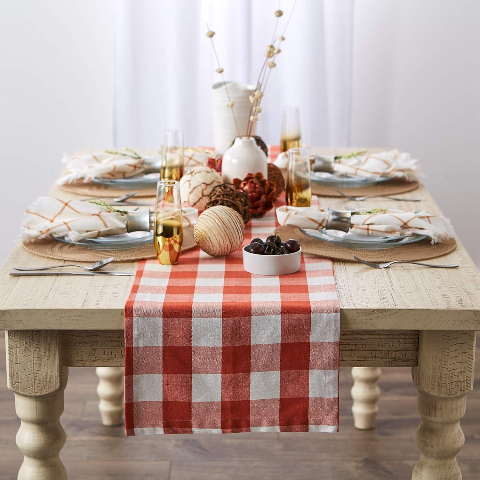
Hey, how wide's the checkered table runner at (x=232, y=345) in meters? 0.36
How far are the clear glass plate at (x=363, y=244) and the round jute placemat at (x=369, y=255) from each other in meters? 0.04
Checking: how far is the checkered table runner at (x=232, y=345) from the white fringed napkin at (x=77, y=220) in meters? 0.47
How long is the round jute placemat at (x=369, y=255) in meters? 0.34
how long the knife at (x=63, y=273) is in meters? 0.22
